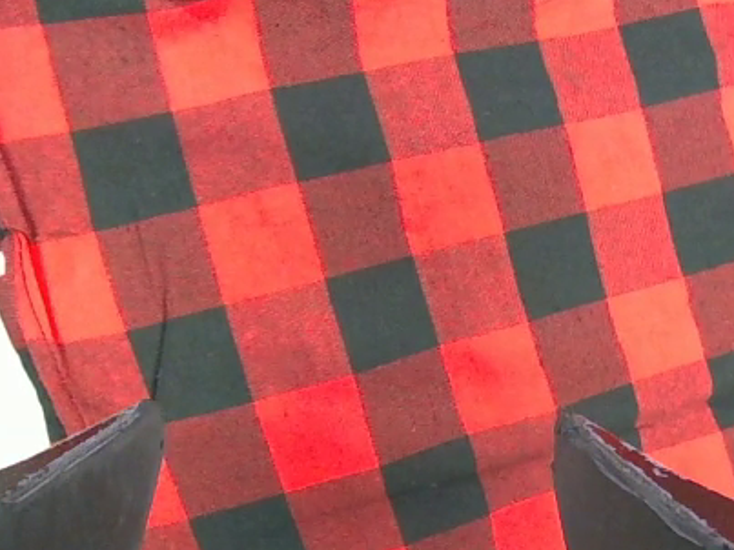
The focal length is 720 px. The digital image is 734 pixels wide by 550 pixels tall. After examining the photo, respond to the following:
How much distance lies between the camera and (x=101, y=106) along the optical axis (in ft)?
0.934

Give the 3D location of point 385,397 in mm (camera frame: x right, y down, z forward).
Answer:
(8, 51, 293)

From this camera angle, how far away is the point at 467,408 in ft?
0.983

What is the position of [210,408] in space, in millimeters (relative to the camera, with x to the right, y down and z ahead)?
(-62, 53, 281)

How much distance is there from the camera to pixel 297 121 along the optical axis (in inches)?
11.73

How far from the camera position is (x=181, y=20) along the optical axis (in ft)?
0.952

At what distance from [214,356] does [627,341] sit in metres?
0.181

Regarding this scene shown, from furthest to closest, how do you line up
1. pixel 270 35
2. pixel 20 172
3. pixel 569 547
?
pixel 270 35 > pixel 20 172 > pixel 569 547

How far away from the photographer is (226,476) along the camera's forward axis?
0.916 ft

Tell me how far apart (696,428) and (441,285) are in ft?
0.459

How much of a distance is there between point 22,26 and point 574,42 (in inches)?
8.97

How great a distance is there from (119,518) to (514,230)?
0.225 metres

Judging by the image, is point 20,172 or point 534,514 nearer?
point 20,172

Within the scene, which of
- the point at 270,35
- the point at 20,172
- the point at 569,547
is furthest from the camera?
the point at 270,35

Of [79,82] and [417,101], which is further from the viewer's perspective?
[417,101]

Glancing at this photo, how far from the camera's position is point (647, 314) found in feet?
1.050

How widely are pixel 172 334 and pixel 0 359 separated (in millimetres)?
64

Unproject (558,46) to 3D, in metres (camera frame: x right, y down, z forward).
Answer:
(0.085, -0.101, 0.324)

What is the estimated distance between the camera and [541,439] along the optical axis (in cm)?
30.4

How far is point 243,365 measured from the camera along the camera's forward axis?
28.4cm

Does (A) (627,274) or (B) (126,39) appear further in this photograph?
(A) (627,274)

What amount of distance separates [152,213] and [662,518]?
237mm

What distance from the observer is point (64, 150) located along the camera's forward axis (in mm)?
281
